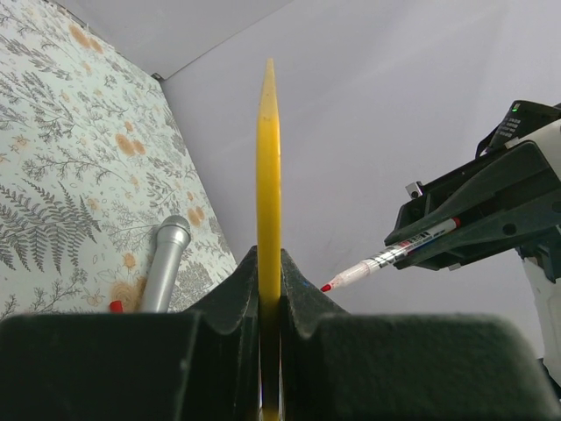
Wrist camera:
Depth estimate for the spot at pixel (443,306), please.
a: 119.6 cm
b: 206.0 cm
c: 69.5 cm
c: 69.5 cm
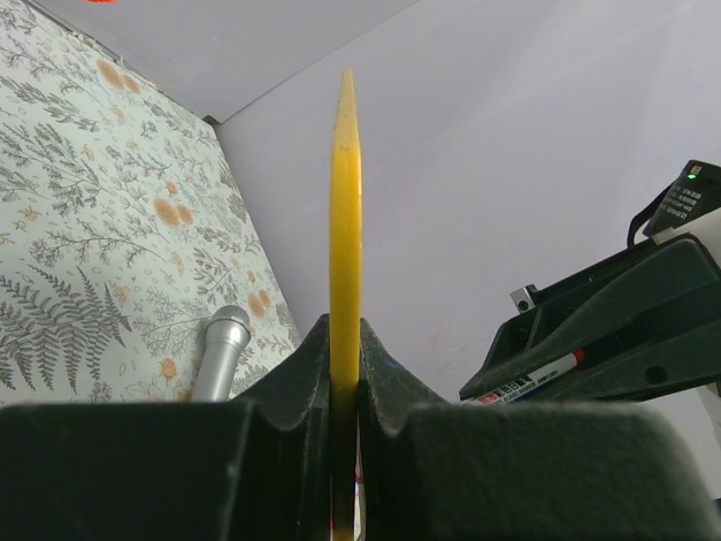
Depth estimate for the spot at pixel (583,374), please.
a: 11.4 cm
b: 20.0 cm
b: 20.0 cm
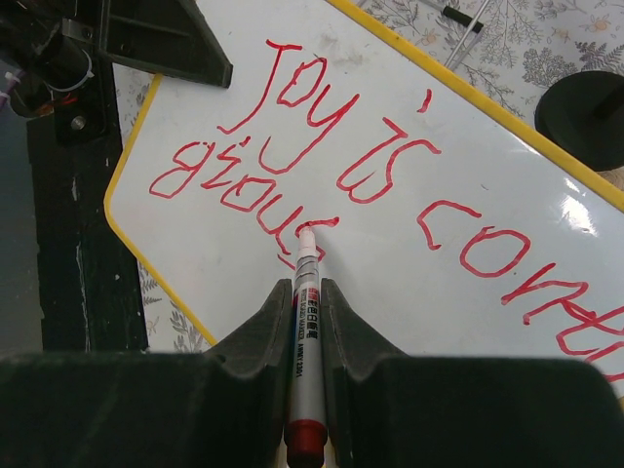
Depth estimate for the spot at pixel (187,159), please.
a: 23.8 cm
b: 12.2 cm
a: 23.8 cm
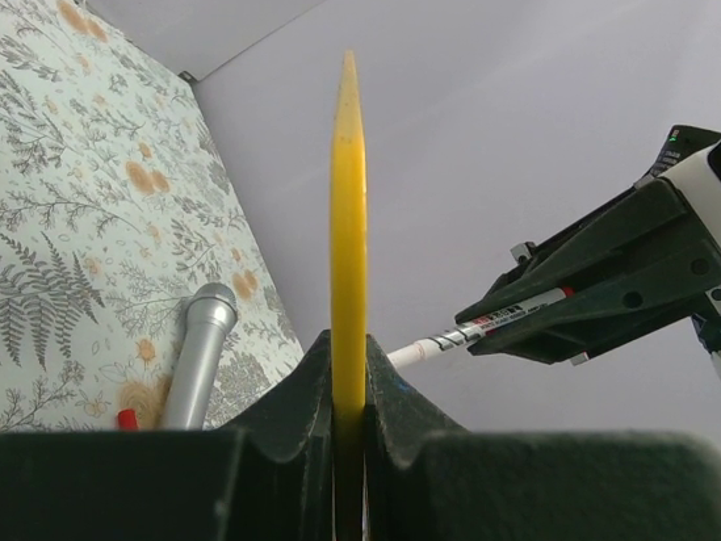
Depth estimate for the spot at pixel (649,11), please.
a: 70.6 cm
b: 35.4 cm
a: 70.6 cm
